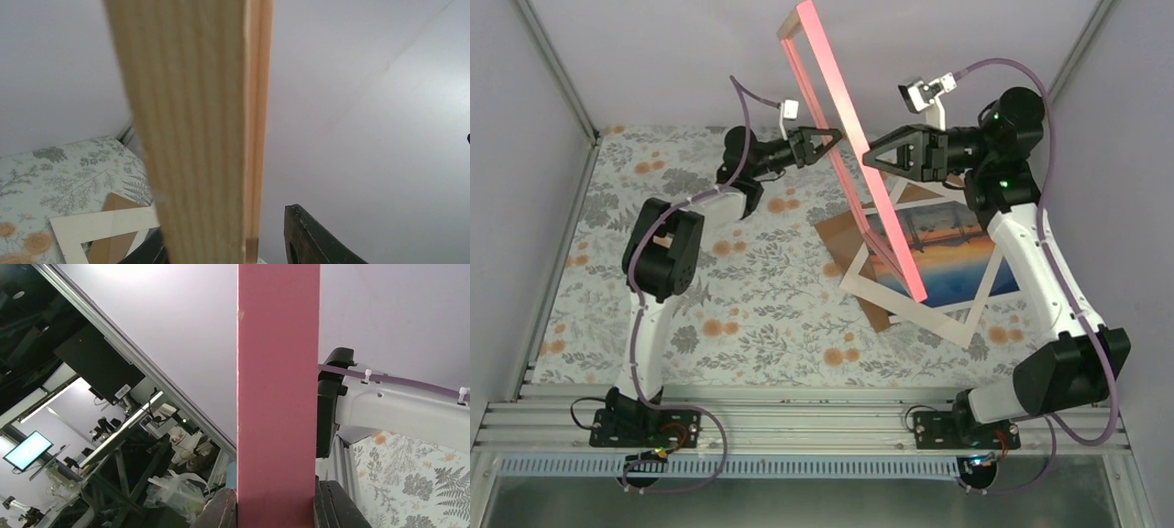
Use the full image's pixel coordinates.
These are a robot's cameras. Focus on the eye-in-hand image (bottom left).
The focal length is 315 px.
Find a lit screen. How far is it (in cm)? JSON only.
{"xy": [28, 450], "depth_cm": 291.9}
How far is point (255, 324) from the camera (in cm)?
7.6
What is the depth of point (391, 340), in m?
0.743
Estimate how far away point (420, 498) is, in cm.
59.1
